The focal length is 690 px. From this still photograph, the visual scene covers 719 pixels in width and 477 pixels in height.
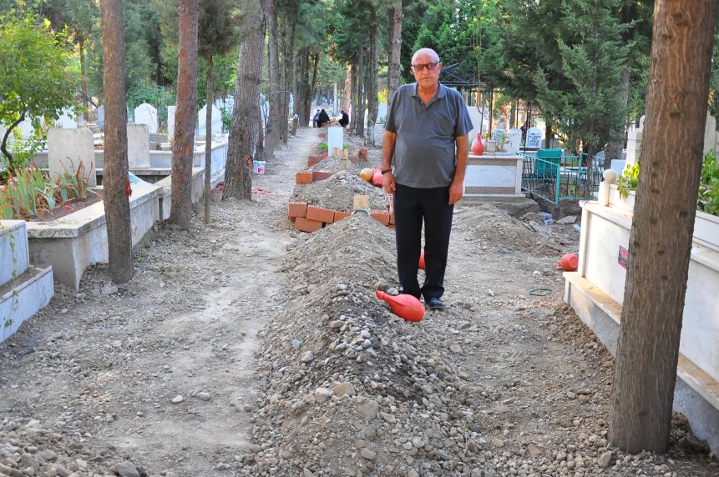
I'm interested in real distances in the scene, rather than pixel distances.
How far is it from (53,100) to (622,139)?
11.9 m

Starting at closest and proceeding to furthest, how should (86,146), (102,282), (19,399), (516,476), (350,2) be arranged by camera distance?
1. (516,476)
2. (19,399)
3. (102,282)
4. (86,146)
5. (350,2)

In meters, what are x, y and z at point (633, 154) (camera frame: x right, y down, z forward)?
(2.25, -0.69, 5.64)

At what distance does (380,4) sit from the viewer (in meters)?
20.8

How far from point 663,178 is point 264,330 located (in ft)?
11.4

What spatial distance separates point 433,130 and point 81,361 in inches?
119

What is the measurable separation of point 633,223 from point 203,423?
2.59m

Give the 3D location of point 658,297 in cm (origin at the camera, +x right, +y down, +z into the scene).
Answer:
(139, 27, 320)

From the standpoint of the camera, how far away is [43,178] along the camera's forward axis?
337 inches

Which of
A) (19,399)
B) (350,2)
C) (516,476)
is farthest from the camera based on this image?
(350,2)

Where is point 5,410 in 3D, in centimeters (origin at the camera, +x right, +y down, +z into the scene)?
(-203, 99, 406)

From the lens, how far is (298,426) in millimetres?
3702

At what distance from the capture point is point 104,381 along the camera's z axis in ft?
14.9

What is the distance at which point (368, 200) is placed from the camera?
10.1 meters

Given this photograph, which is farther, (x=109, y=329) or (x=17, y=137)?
(x=17, y=137)

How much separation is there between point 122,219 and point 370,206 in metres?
4.82

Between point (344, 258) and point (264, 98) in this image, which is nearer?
point (344, 258)

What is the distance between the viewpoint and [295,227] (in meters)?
10.1

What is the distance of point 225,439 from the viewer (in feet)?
12.6

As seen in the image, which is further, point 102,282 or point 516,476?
point 102,282

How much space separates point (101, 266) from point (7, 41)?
15.9 ft

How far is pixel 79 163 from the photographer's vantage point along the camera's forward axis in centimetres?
901

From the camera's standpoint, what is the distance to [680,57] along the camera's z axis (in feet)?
9.86
